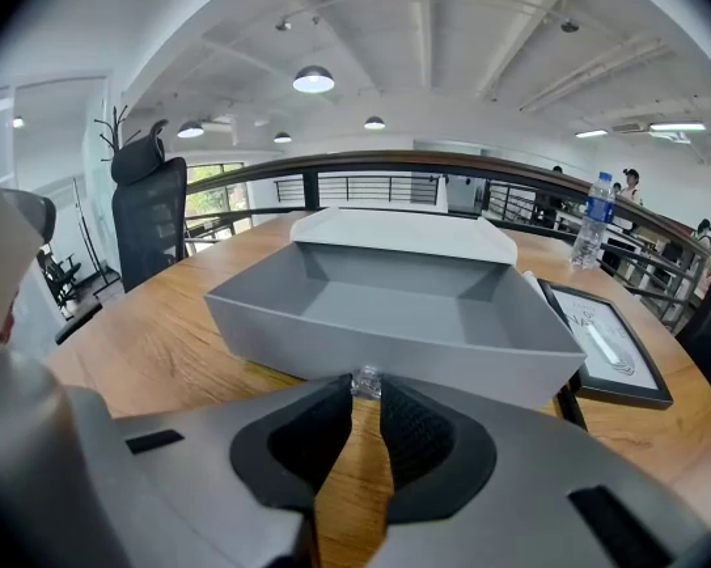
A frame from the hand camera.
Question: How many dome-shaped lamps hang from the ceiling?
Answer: Four

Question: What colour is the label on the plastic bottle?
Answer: Blue

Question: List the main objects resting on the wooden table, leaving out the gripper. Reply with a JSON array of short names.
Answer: ["open box", "plastic bottle", "picture frame"]

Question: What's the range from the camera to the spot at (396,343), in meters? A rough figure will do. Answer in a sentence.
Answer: The spot at (396,343) sits 0.1 metres from the camera.

